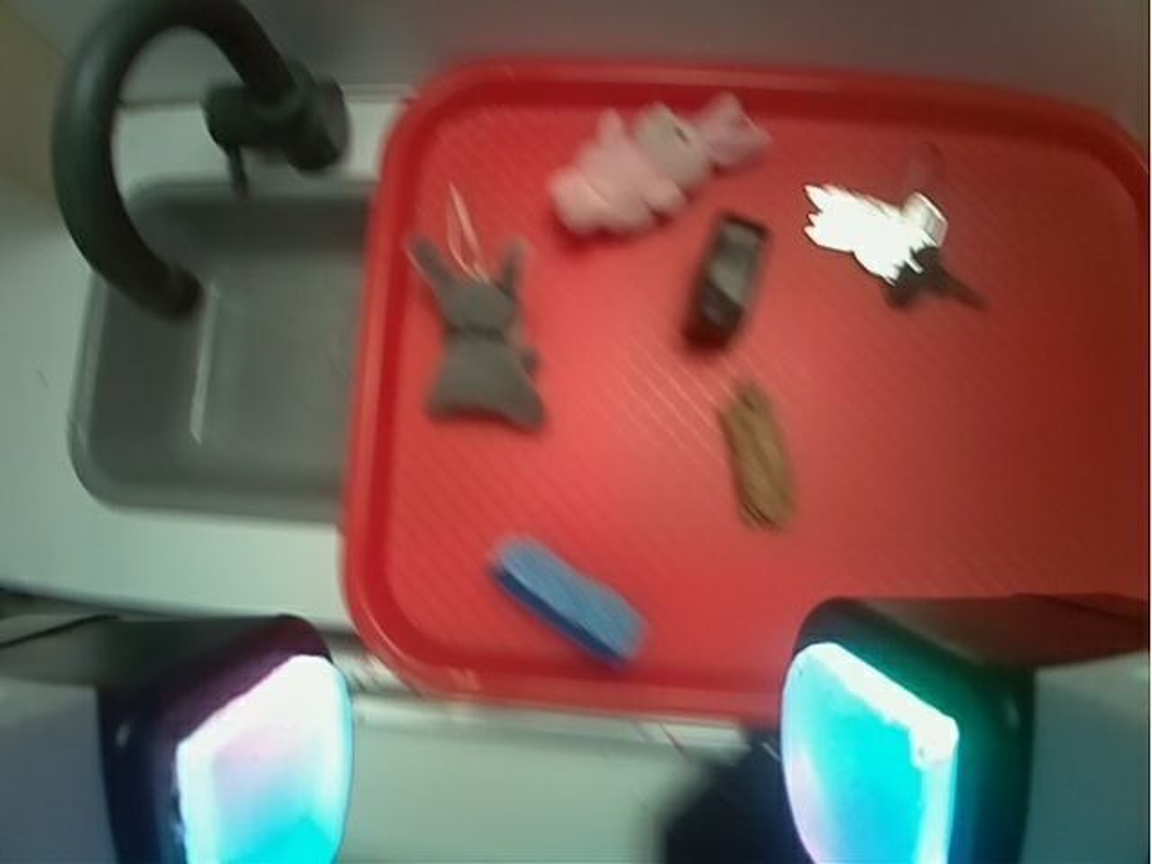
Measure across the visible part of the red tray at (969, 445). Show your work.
Real size ≈ 35.2 cm
Opposite edges: (741, 716), (763, 68)
Size in the image = √((763 - 741)² + (716 - 68)²) = 648 px
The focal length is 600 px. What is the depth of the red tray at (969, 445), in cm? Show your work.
Distance from the camera = focal length × real size / size in the image = 600 × 35.2 / 648 = 32.6 cm
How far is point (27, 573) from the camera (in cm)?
35.2
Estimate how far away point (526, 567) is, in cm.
29.5
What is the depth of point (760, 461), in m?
0.310
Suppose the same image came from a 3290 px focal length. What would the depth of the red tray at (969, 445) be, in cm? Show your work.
Distance from the camera = focal length × real size / size in the image = 3290 × 35.2 / 648 = 178.7 cm
